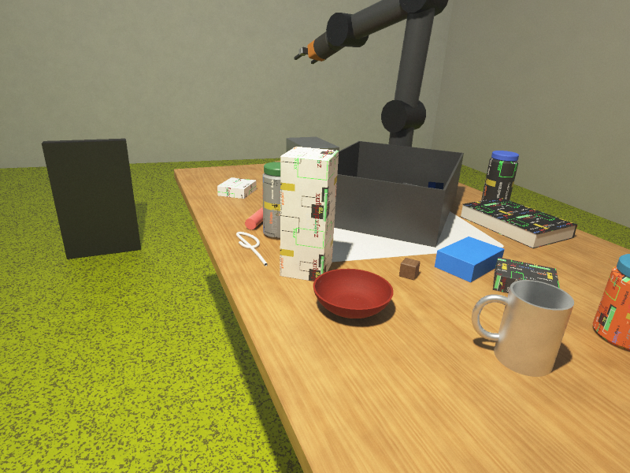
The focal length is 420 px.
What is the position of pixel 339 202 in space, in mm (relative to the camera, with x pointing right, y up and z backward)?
(52, 72, -895)

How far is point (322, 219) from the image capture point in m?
0.65

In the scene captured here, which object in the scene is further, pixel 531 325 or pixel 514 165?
pixel 514 165

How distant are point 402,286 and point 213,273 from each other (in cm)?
155.4

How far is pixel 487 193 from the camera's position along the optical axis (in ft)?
3.58

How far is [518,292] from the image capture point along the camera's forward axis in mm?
533

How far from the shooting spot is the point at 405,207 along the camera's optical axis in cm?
84.0

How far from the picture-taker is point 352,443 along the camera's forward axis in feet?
1.34

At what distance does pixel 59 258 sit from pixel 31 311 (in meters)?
0.51

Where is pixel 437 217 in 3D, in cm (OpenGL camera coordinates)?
(24.2, 3.6, -82.2)

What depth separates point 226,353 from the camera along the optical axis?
5.078ft

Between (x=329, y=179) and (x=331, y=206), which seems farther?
(x=331, y=206)

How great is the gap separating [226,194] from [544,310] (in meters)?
0.81

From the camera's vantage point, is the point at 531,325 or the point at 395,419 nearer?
the point at 395,419

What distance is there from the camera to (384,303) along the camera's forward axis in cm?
57.8

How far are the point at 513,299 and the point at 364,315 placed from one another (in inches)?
7.45

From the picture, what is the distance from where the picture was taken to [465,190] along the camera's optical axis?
4.047 feet

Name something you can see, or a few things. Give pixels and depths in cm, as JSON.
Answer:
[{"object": "box", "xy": [468, 258], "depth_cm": 72.2}, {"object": "book", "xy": [519, 222], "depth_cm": 90.4}, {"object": "jar", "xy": [500, 175], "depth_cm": 105.6}, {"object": "mug", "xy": [528, 325], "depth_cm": 48.5}]
